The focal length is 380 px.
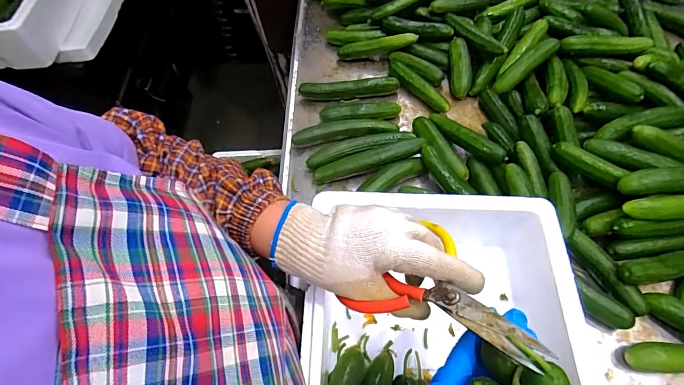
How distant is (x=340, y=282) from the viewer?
305 millimetres

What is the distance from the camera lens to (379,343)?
45.8cm

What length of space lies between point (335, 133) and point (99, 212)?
1.426 feet

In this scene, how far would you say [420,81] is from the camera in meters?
0.645

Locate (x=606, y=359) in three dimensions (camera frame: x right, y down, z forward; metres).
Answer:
(0.315, 0.198, 0.457)

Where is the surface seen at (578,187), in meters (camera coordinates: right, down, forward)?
(0.347, -0.007, 0.554)

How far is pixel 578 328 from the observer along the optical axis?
1.504ft

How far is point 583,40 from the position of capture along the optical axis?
0.610 meters

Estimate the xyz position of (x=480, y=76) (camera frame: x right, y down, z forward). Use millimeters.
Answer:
(232, -195, 630)

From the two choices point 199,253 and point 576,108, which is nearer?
point 199,253

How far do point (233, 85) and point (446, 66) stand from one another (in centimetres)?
154.5

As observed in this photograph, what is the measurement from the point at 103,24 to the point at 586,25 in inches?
51.61

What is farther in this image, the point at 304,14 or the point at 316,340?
the point at 304,14

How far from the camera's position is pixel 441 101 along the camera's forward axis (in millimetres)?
616

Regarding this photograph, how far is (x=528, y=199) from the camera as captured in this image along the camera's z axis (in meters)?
0.426

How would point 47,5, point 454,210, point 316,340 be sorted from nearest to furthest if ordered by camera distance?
point 316,340 → point 454,210 → point 47,5

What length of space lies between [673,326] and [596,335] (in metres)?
0.086

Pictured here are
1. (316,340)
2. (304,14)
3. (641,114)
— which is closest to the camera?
(316,340)

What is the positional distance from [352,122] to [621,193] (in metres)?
0.388

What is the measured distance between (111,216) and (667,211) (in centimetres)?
57.5

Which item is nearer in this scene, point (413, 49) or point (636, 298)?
point (636, 298)

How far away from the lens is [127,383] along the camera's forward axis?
7.02 inches

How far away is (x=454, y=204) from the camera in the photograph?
0.423 metres
